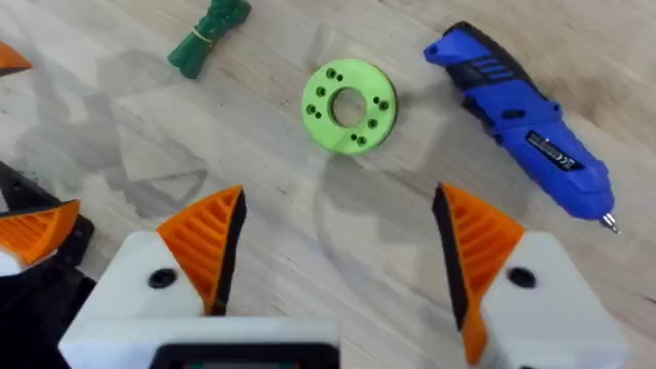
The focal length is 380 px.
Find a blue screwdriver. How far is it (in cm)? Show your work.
Pixel: (523, 117)
Opposite edges: (442, 34), (611, 210)
Span in pixels = sqrt((611 - 442)**2 + (210 - 34)**2) = 244 px
Real span ~ 20.2 cm
Distance = focal length * real span / span in pixels = 380 * 20.2 / 244 = 31.5 cm
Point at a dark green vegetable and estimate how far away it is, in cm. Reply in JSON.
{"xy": [209, 37], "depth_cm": 36.7}
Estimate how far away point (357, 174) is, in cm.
38.3
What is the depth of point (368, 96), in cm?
34.5
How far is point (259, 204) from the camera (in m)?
0.410
